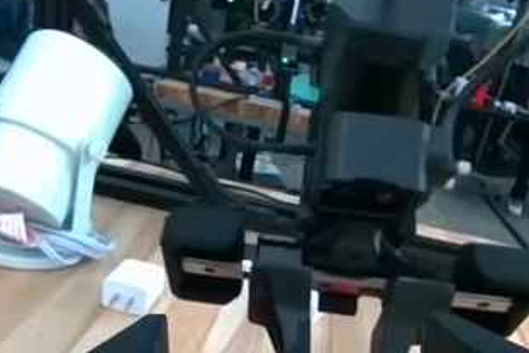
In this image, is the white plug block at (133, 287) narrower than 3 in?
yep
